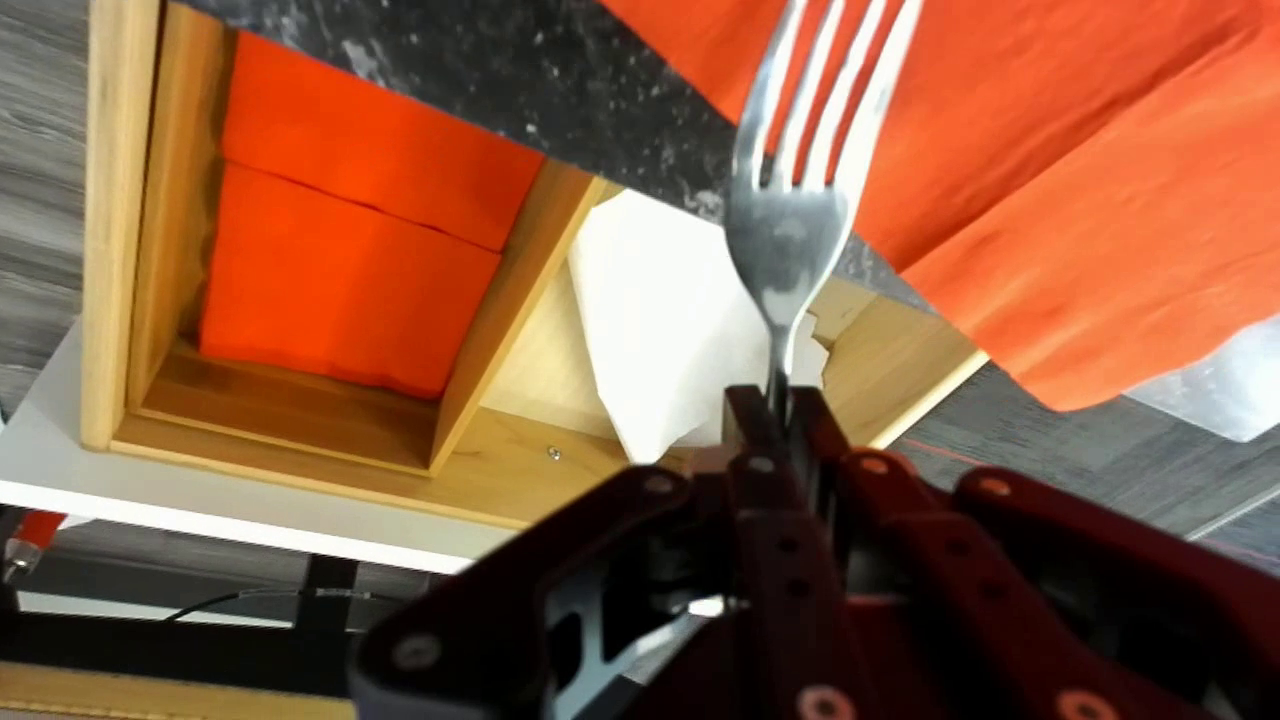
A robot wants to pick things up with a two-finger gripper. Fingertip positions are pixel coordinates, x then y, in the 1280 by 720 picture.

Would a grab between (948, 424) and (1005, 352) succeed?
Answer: No

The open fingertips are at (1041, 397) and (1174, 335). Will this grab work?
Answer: No

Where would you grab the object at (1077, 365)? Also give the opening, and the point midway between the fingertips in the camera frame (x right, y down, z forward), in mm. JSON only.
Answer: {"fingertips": [[1031, 425], [1144, 304]], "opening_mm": 60, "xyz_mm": [149, 3, 250]}

